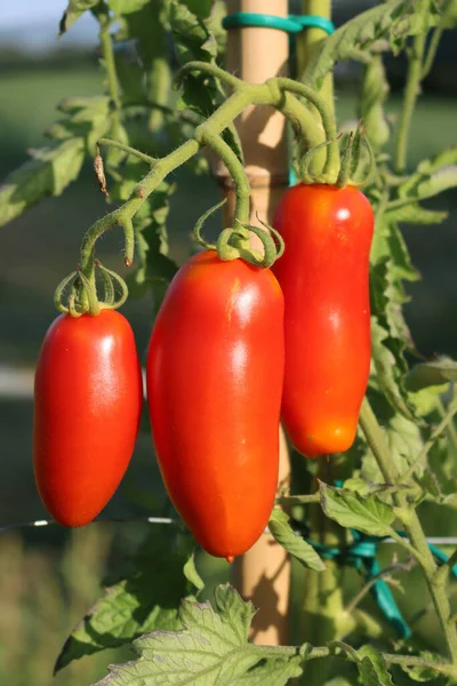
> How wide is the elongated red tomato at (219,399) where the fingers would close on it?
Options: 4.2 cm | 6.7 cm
4.2 cm
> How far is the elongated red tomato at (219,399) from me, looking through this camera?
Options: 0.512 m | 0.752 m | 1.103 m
0.512 m
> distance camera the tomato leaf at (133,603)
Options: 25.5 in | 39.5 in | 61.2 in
25.5 in
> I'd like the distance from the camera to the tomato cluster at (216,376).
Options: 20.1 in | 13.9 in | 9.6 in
20.1 in
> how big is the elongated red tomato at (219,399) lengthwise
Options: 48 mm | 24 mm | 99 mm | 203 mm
99 mm
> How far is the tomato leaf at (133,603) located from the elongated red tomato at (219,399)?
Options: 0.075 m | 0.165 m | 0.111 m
0.165 m
